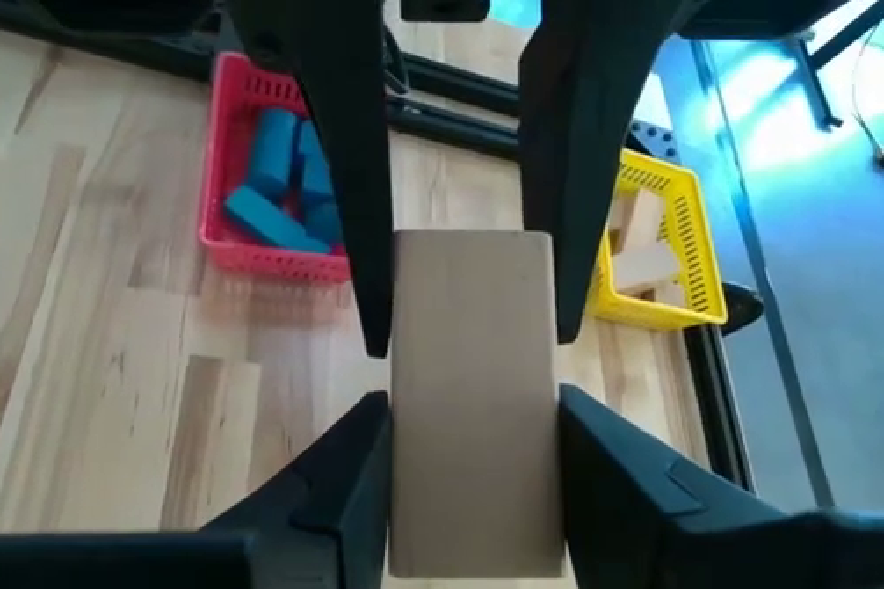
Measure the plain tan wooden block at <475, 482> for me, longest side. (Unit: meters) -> 0.062 m end to end.
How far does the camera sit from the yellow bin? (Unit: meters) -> It's 0.509 m away.
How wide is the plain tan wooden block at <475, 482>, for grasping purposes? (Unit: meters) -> Maybe 0.029 m.
